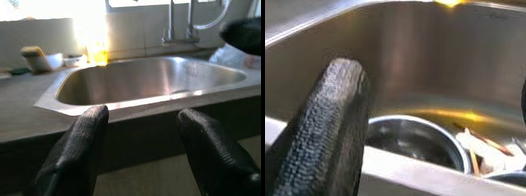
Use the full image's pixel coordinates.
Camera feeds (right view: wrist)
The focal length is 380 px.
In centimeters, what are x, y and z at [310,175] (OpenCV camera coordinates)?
(-1.3, 1.2, 6.1)

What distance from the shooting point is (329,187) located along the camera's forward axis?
6.3 centimetres

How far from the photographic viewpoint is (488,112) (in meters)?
0.664

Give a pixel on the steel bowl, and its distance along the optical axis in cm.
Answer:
[419, 141], 53.3 cm

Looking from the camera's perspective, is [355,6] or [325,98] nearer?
[325,98]

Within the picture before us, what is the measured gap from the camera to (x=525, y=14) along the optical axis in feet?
1.956

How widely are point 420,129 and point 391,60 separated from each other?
156 millimetres

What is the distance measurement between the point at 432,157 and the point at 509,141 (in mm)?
169

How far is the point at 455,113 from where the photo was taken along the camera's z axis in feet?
2.207

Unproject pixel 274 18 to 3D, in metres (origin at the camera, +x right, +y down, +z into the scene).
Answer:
(-0.154, -0.102, 0.484)

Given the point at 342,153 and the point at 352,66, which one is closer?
the point at 342,153

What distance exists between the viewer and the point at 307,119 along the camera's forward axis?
71 mm

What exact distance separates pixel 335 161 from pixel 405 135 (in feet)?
1.543

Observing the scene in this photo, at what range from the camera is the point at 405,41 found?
0.643 metres

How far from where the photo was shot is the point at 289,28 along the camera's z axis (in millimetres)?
445

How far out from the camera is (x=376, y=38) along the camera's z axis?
2.008 ft

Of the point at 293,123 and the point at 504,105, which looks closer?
the point at 293,123

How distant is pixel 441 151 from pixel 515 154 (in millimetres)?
144
